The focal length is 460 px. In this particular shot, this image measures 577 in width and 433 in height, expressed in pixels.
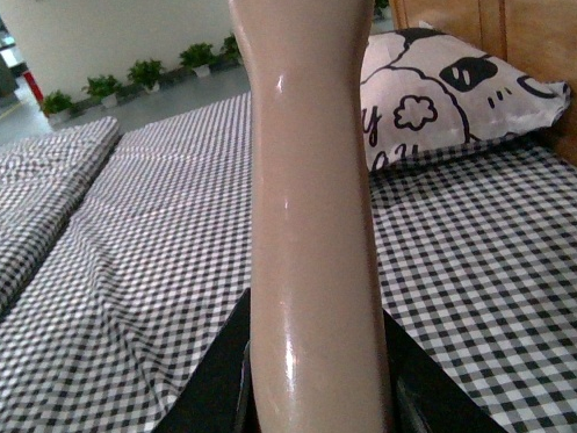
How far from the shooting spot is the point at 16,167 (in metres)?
1.315

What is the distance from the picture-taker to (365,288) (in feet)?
0.265

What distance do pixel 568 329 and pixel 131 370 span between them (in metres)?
0.518

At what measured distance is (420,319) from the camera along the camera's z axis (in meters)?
0.552

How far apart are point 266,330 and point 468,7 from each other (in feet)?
3.350

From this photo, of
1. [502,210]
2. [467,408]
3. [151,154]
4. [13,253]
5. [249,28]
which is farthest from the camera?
[151,154]

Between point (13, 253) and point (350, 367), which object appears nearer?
point (350, 367)

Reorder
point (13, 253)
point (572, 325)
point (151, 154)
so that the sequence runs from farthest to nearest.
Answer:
point (151, 154) → point (13, 253) → point (572, 325)

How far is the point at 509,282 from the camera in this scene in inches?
22.12

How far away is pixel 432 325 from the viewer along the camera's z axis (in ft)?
1.778

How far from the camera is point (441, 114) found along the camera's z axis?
0.754 meters

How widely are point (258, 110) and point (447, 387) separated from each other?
63 mm

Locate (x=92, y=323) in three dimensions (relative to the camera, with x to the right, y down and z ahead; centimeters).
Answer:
(-30.9, 16.8, 71.6)

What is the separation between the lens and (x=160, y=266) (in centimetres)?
81.2

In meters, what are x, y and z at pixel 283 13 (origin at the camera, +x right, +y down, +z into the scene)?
(-0.001, -0.045, 0.100)

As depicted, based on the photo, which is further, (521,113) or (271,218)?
(521,113)

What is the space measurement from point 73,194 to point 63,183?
0.040 metres

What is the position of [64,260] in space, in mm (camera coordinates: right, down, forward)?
(-457, 90, 921)

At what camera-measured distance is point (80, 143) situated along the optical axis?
140.3 centimetres

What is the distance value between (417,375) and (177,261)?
770mm

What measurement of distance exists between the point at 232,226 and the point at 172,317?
0.227 meters

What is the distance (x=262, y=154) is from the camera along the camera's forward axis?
0.094 meters
